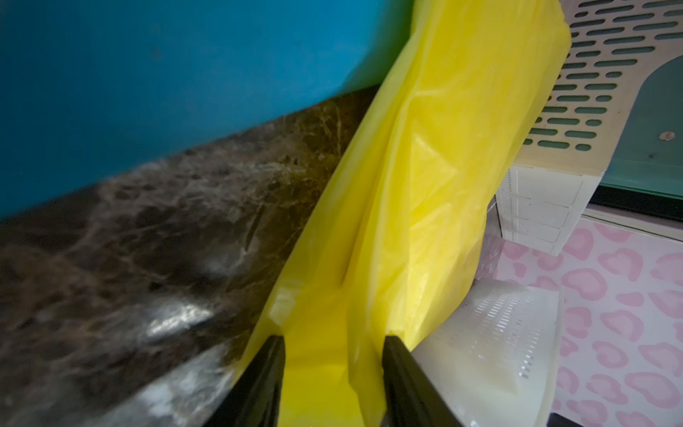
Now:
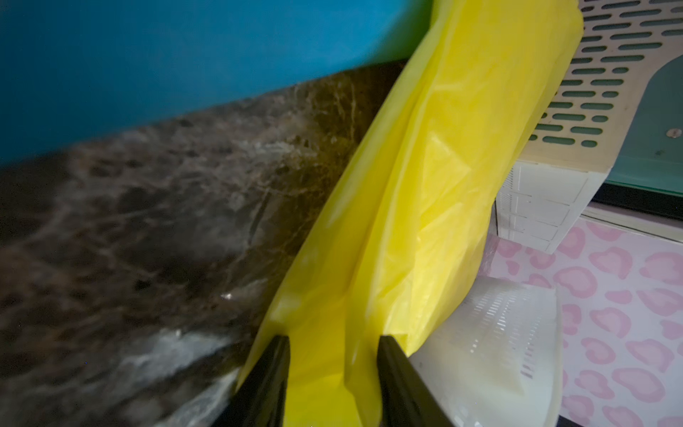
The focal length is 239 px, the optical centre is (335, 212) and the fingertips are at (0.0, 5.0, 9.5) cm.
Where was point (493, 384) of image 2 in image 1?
[490, 385]
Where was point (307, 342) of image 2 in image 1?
[303, 336]
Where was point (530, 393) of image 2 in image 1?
[524, 393]
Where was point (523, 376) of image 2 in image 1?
[519, 376]
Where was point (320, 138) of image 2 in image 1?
[308, 156]
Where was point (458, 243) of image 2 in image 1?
[450, 244]
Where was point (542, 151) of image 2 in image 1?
[537, 155]
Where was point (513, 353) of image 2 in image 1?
[511, 354]
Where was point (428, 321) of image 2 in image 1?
[423, 321]
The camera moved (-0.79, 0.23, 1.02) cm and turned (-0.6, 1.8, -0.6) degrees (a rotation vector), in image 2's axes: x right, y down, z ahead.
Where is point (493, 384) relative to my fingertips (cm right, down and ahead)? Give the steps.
Same point in image 1: (490, 385)
Lens distortion: small
Without the rotation = (490, 385) rotated by (0.6, -1.8, 0.6) degrees = (477, 379)
Shift in x = 477 - 493 = -16 px
Pixels from centre = 477 - 335 = 142 px
Depth = (focal length * move right - pixels from centre * move ahead) / shift = (239 * (-0.79) - 142 * 1.02) / (-16) = (-188.81 - 144.84) / (-16) = -333.65 / (-16) = 20.9 cm
Right of the camera: about 13.9 cm
Down from the camera: about 14.1 cm
Offset = (right, down, depth) - fingertips = (13.9, 14.1, 20.9) - (0.0, 5.0, 9.5) = (13.9, 9.1, 11.4) cm
Would closing now pinch that exact spot? no
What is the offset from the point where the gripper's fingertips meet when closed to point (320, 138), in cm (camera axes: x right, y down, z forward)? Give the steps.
Same point in image 1: (308, 156)
Lens distortion: small
Without the rotation = (308, 156) rotated by (0.6, -1.8, 0.6) degrees = (301, 153)
Shift in x = 301 - 320 = -19 px
Pixels from centre = 301 - 335 = -34 px
Depth = (focal length * move right - pixels from centre * move ahead) / shift = (239 * (-0.79) - (-34) * 1.02) / (-19) = (-188.81 - (-34.68)) / (-19) = -154.13 / (-19) = 8.1 cm
Right of the camera: about -0.5 cm
Down from the camera: about -2.3 cm
Offset = (right, down, depth) - fingertips = (-0.5, -2.3, 8.1) - (0.0, 5.0, 9.5) = (-0.5, -7.3, -1.4) cm
Would closing now pinch that exact spot? no
